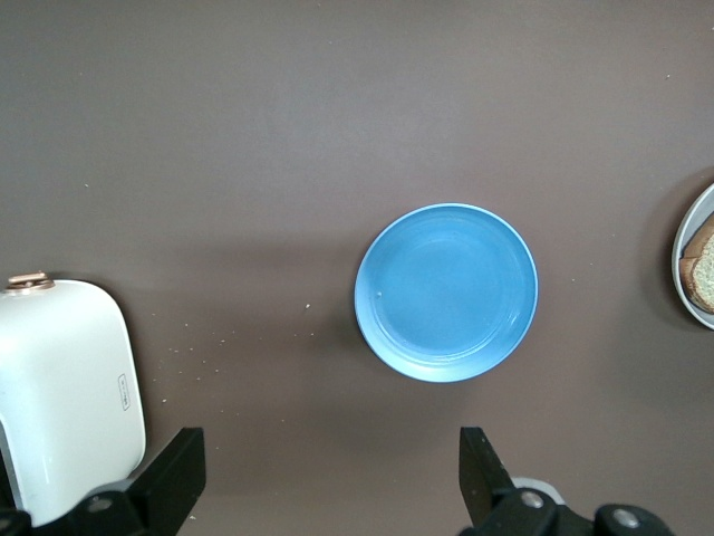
Of the surface at [608, 518] and the surface at [368, 271], the one in front from the camera's view is the surface at [608, 518].
The z-distance from the camera to the surface at [224, 54] is 42 centimetres.
The camera is separated from the surface at [553, 284] by 49 centimetres.
Between the surface at [46, 310] and the surface at [128, 373], the one closer to the camera is the surface at [46, 310].
The estimated depth of the surface at [45, 30] from the camera is 41 centimetres.
The direct distance between the surface at [128, 373] and the surface at [46, 310] works out to 11 centimetres.
The straight-line distance between the surface at [368, 271] and the surface at [224, 54] is 26 centimetres.
From the surface at [608, 518] to the surface at [45, 30] it is 55 centimetres.
